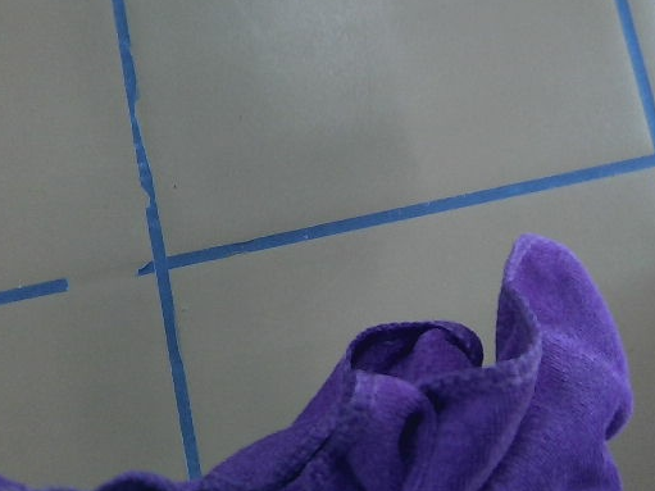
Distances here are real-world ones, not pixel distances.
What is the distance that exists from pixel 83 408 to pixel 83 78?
0.26 meters

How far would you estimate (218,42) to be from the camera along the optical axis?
47.8 centimetres

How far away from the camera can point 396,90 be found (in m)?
0.47

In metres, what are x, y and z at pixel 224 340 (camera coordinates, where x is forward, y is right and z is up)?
(0.458, -0.078, -0.072)

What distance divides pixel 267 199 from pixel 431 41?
184 millimetres

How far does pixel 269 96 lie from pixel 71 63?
161mm

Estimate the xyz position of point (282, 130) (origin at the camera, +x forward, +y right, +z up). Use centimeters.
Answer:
(47.0, -3.5, 9.2)

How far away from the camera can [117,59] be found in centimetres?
48.0

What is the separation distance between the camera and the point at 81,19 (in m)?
0.48

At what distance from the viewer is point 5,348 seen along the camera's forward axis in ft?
1.52

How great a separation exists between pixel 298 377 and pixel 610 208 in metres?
0.28

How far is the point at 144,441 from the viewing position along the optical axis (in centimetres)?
45.4

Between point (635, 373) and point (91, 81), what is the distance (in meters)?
0.48

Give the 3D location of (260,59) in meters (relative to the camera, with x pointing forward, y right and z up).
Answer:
(0.475, -0.053, 0.150)

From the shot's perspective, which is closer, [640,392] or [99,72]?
[640,392]

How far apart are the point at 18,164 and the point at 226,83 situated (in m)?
0.17

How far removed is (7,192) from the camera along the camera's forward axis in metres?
0.47

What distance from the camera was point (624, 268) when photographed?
0.45 metres

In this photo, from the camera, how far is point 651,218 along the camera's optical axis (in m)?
0.45
